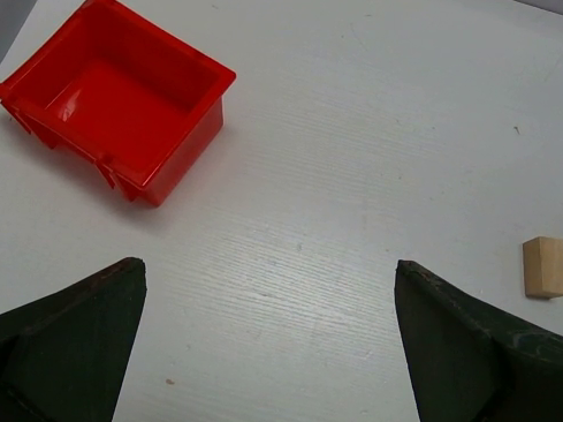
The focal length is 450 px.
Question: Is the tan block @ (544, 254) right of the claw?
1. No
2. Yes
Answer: 2

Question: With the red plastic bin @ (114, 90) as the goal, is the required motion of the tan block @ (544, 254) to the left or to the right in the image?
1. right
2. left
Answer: 2

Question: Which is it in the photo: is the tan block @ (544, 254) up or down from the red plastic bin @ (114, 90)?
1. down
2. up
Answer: 1

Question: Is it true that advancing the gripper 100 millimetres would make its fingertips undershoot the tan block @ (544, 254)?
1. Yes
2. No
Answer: 1

